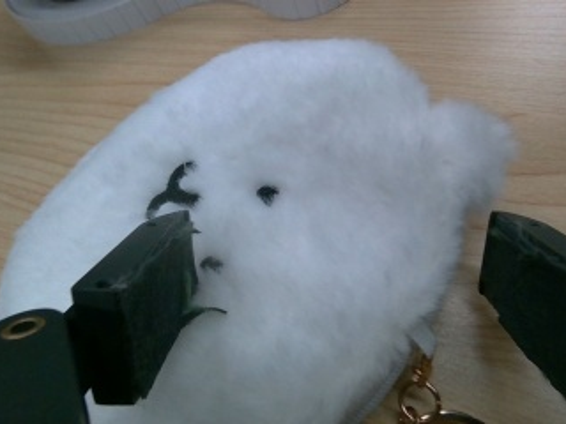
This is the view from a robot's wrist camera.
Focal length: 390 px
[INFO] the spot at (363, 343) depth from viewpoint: 3.2 in
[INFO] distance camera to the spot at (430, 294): 3.3 in
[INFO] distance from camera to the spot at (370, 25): 6.7 in
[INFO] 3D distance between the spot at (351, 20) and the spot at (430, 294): 5.5 in
